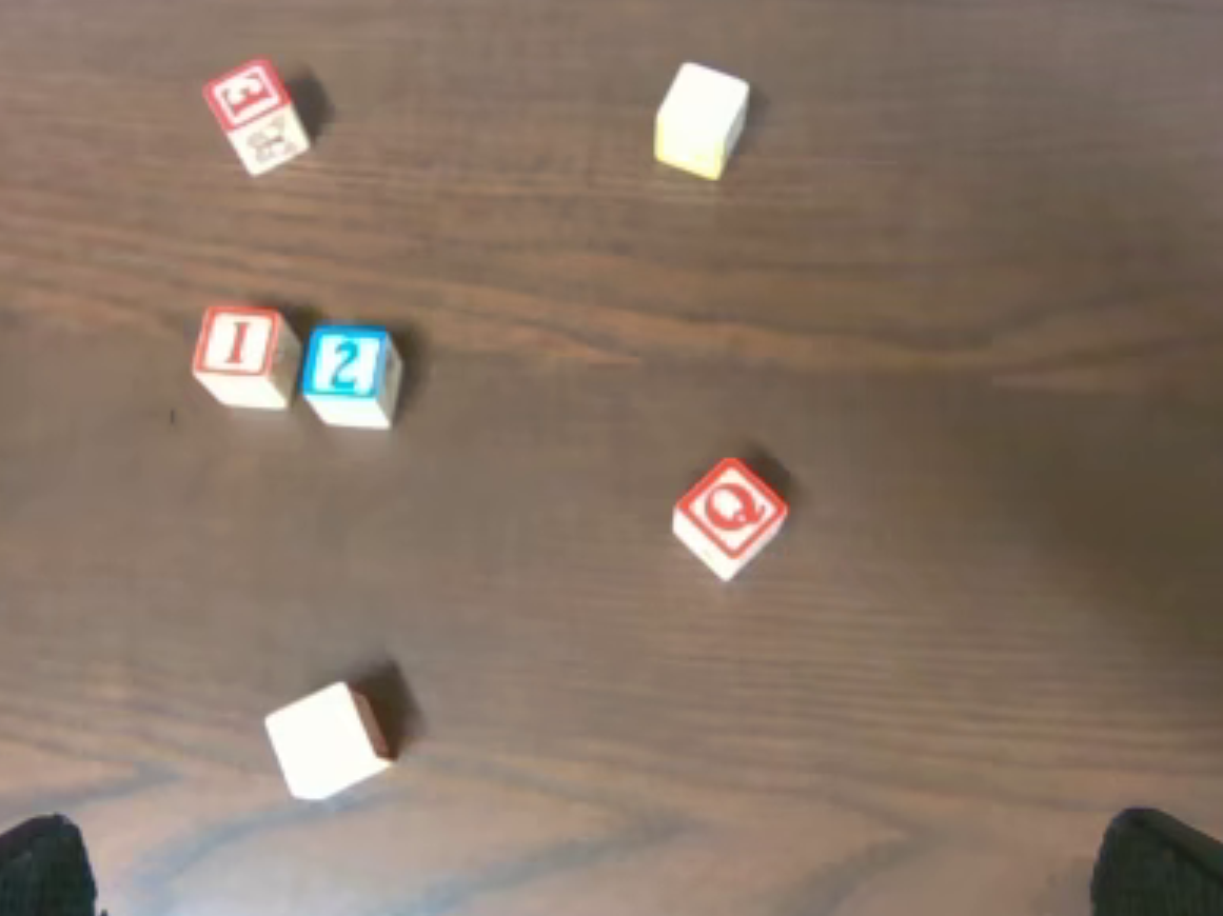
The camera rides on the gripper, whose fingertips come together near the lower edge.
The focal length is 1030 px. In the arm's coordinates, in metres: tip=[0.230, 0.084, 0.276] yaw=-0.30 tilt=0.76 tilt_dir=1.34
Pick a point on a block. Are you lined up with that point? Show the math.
Block: pixel (323, 731)
Going straight down, the gripper lands at: (633, 872)
Offset right in the image ≈ -0.107 m
Offset up in the image ≈ 0.047 m
Image right, in the arm's axes = (cos(yaw), sin(yaw)) = (cos(-0.30), sin(-0.30)) = (0.955, -0.296)
Image up, in the arm's axes = (-sin(yaw), cos(yaw)) = (0.296, 0.955)
Move = offset right × image right + offset up × image up = -0.107 × (0.955, -0.296) + 0.047 × (0.296, 0.955) = (-0.088, 0.077) m
Target = tip + move = (0.230, 0.084) + (-0.088, 0.077) = (0.142, 0.161) m
Distance to move = √((-0.088)² + 0.077²) = 0.117 m
Lined up (within 0.02 m)? 0.117 ≥ 0.02, so no
